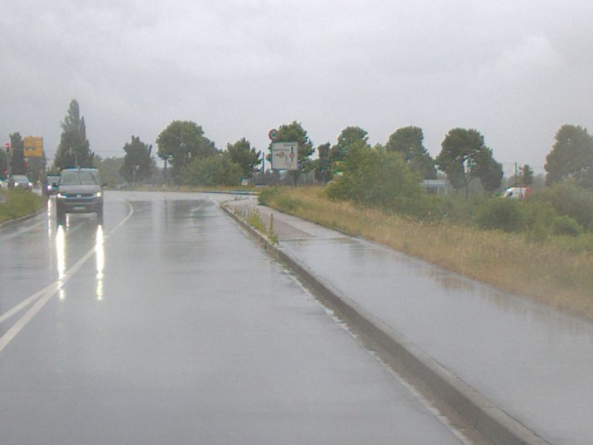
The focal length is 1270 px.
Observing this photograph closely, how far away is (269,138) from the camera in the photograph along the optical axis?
7144 cm

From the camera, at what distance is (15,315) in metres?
14.0

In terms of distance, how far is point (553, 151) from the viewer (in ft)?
44.6

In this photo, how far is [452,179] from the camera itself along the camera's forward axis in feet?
45.0

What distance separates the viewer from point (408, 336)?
439 inches

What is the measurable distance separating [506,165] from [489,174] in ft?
0.67

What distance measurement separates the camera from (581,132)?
13518 mm

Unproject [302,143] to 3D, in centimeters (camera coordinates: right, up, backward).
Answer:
(29, 425, -7142)

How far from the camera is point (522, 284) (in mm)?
15261

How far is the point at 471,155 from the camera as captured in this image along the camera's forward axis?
13.6 metres

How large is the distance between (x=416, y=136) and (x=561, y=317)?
2357 mm

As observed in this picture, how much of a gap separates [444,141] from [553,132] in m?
1.14

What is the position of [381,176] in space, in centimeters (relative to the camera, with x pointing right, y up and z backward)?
(399, 206, -6015)

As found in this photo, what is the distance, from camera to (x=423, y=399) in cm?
877

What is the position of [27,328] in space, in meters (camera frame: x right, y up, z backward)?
(-2.69, -1.01, -12.59)
